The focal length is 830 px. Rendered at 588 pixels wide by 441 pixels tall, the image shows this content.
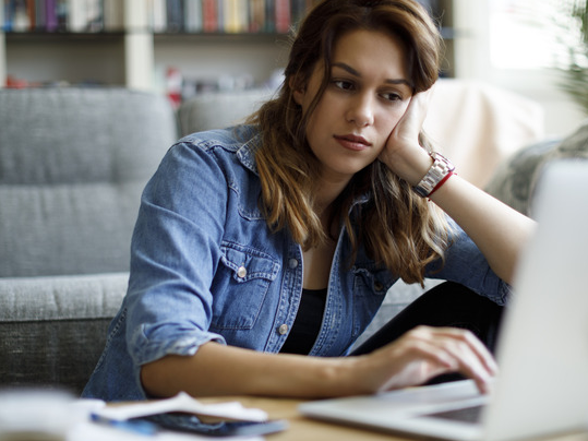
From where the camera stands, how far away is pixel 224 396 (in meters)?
0.90

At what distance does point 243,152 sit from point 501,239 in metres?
0.42

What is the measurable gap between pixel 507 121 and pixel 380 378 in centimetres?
185

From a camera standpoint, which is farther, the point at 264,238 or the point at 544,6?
the point at 544,6

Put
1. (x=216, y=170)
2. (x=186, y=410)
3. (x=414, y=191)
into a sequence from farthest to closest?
(x=414, y=191), (x=216, y=170), (x=186, y=410)

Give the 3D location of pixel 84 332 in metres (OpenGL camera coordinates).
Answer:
(-0.42, -0.22, -1.66)

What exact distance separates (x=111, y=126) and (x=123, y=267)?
398 millimetres

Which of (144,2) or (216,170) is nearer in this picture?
(216,170)

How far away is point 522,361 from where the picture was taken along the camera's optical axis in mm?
559

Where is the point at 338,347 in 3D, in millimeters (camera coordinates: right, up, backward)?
(75, -214, -1390)

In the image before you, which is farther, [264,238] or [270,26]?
[270,26]

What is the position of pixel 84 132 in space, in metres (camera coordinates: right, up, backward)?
(-0.57, 0.24, -2.26)

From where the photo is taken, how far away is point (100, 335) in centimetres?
168

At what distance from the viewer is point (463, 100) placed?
249cm

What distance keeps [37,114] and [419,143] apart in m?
1.23

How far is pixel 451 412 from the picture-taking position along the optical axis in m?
0.71

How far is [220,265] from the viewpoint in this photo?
47.0 inches

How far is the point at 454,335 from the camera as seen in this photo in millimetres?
771

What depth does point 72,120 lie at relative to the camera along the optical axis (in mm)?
2255

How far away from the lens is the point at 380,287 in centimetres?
141

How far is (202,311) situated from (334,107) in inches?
16.6

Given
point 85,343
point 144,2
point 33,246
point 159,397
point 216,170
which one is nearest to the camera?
point 159,397

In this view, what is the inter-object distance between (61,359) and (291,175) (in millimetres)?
687
